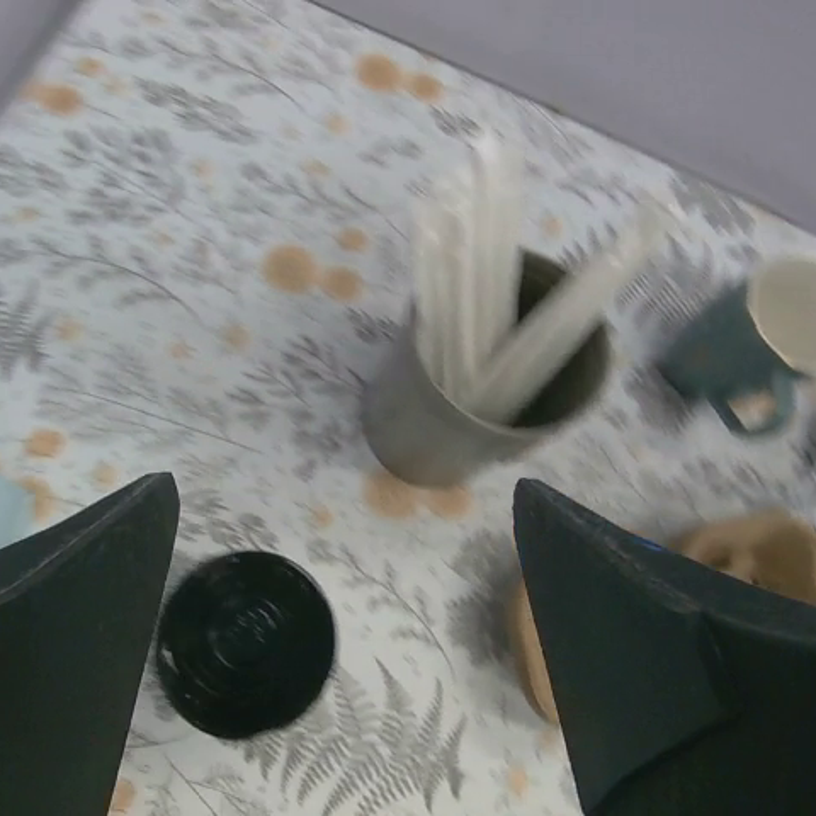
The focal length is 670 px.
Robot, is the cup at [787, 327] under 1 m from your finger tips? Yes.
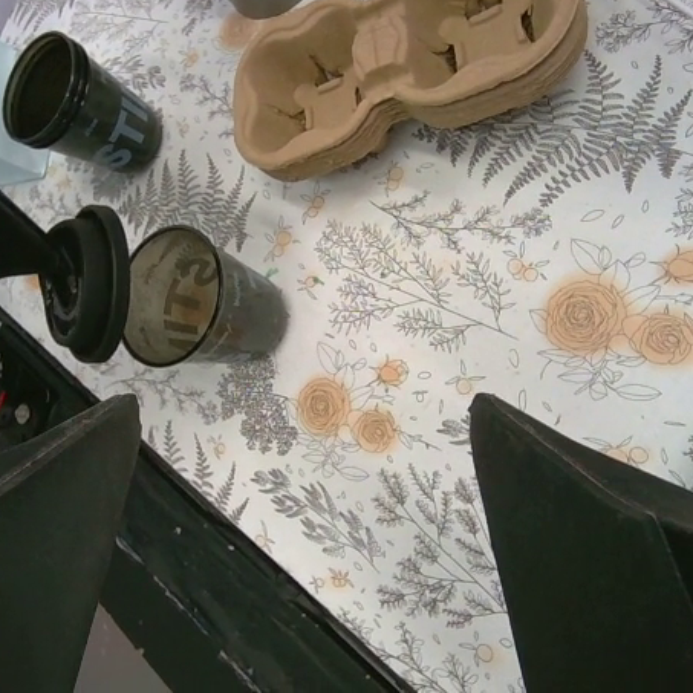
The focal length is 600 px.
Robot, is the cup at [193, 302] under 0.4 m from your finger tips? Yes.
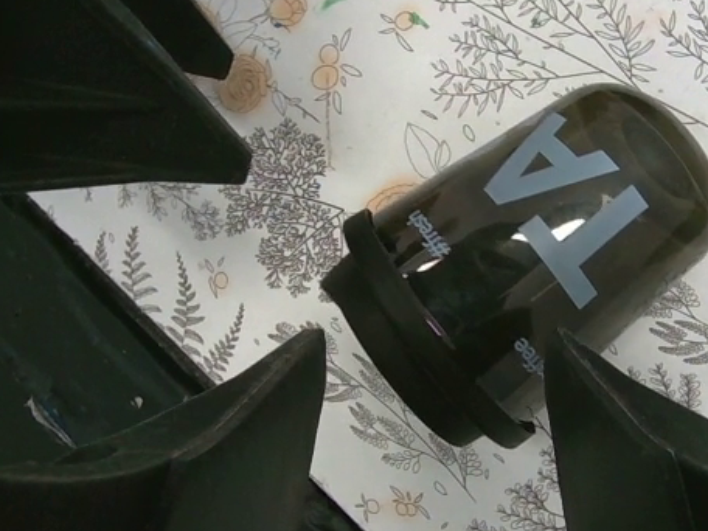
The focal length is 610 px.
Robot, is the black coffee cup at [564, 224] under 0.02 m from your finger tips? No.
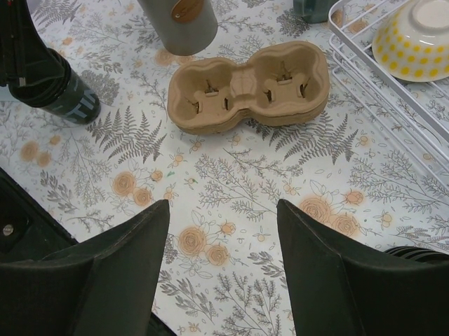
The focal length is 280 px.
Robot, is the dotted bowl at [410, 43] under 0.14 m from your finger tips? No.
